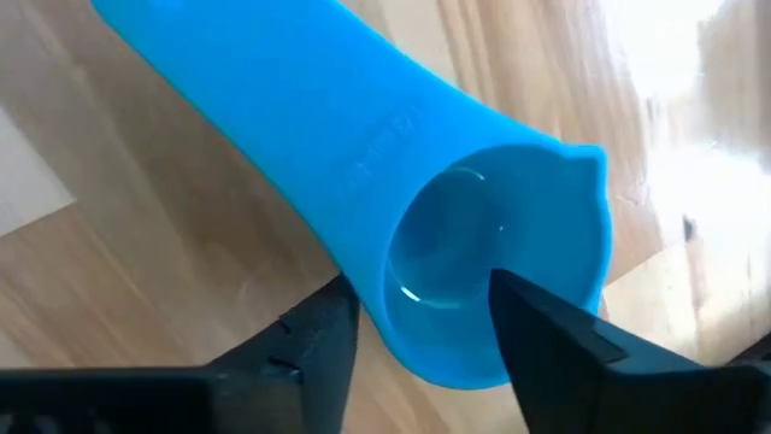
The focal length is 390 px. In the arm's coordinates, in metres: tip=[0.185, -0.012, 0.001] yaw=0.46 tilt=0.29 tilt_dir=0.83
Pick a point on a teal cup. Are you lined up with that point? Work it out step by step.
Teal cup: pixel (483, 229)
Where the gripper would land: (416, 268)
Offset right in the picture ≈ 0.020 m
Offset up in the picture ≈ 0.013 m
Picture right, in the arm's axes = (cos(yaw), sin(yaw)) = (cos(0.46), sin(0.46)) = (0.896, 0.444)
Picture up, in the arm's axes = (-sin(yaw), cos(yaw)) = (-0.444, 0.896)
Move = offset right * picture right + offset up * picture up = 0.020 * (0.896, 0.444) + 0.013 * (-0.444, 0.896) = (0.012, 0.021) m
Target = tip + move = (0.185, -0.012) + (0.012, 0.021) = (0.197, 0.009) m
Length of the move = sqrt(0.012^2 + 0.021^2) = 0.024 m
Lined up (within 0.02 m)? 0.024 >= 0.02, so no
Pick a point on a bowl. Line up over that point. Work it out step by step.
Bowl: pixel (458, 241)
Where the gripper would land: (416, 268)
Offset right in the picture ≈ 0.013 m
Offset up in the picture ≈ 0.008 m
Picture right, in the arm's axes = (cos(yaw), sin(yaw)) = (cos(0.46), sin(0.46)) = (0.896, 0.444)
Picture up, in the arm's axes = (-sin(yaw), cos(yaw)) = (-0.444, 0.896)
Move = offset right * picture right + offset up * picture up = 0.013 * (0.896, 0.444) + 0.008 * (-0.444, 0.896) = (0.008, 0.013) m
Target = tip + move = (0.185, -0.012) + (0.008, 0.013) = (0.193, 0.001) m
Length of the move = sqrt(0.008^2 + 0.013^2) = 0.015 m
Lined up already (within 0.02 m)? 0.015 < 0.02, so yes
